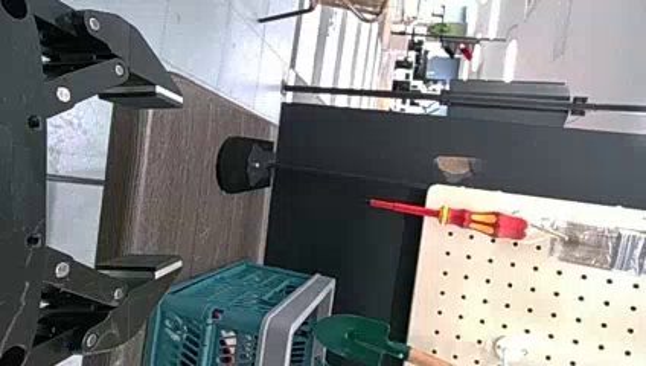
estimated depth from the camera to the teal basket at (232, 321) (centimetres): 31.6
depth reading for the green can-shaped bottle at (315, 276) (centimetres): Not found.
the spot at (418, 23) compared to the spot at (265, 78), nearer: spot at (265, 78)
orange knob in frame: N.
